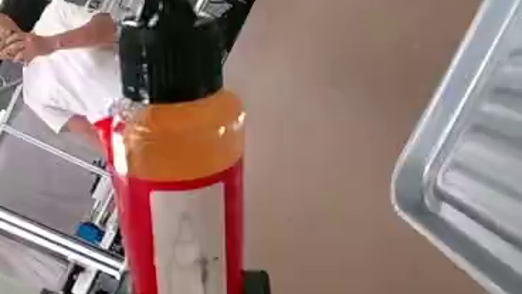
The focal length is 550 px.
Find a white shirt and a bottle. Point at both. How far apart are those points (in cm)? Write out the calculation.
White shirt: pixel (71, 83), depth ≈ 200.5 cm
Bottle: pixel (178, 122), depth ≈ 11.2 cm
Gap in the image plane ≈ 56.8 cm
Depth gap = 200.5 − 11.2 = 189.3 cm
Distance = √(gap in the image plane² + depth gap²) = √(56.8² + 189.3²) = 197.6 cm
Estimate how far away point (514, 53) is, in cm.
25.7
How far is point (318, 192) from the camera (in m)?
0.409
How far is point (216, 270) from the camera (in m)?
0.124
